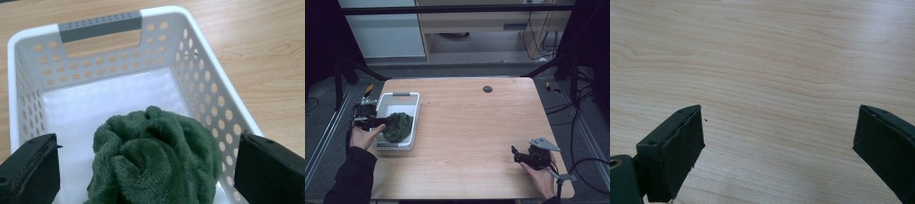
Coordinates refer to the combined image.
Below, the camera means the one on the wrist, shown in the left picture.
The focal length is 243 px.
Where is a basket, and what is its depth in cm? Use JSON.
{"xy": [26, 100], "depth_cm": 20.7}
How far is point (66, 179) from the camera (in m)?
0.23
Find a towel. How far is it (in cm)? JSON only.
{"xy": [154, 184], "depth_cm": 12.8}
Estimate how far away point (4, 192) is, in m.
0.06
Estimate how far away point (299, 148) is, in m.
0.25
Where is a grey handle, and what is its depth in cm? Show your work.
Position in the image: (101, 26)
Endpoints: (60, 33), (142, 19)
Size in the image = √((142 − 60)² + (33 − 19)²) = 83 px
Physical size ≈ 7.8 cm
Distance = focal length × physical size ÷ size in the image = 243 × 7.8 ÷ 83 = 22.8 cm
